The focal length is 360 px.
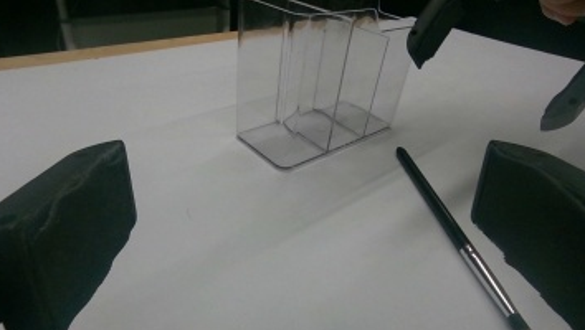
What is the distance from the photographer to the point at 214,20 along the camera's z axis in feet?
6.016

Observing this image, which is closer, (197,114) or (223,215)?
(223,215)

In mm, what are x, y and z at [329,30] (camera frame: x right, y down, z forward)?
(21, -77, 206)

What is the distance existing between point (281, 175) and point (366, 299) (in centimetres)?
10.2

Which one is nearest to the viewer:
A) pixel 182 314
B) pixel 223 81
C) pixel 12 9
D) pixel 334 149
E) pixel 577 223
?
pixel 577 223

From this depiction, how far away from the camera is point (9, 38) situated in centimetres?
139.2

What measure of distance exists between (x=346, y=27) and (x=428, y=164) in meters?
0.124

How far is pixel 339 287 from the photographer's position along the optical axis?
172 millimetres

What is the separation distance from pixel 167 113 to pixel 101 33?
149.8 cm

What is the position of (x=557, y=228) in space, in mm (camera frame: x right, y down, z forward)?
(48, 12, 67)

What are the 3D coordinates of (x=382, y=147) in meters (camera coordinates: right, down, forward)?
(0.071, -0.014, 0.287)

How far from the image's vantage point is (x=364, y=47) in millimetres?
233

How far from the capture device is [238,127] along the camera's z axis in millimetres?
269

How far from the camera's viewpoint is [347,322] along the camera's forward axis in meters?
0.157

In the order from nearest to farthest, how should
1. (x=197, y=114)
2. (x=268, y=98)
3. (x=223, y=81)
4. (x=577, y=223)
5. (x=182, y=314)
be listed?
(x=577, y=223) < (x=182, y=314) < (x=268, y=98) < (x=197, y=114) < (x=223, y=81)

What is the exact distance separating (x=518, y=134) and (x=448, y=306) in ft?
0.755

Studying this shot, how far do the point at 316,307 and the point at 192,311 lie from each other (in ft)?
0.180

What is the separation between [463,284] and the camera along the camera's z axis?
18.2cm

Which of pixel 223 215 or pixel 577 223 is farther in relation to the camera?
pixel 223 215

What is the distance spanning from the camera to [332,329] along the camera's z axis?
0.506 feet

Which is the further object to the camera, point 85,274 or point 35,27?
point 35,27

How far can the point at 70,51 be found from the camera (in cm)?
44.4

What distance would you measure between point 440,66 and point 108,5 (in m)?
1.552
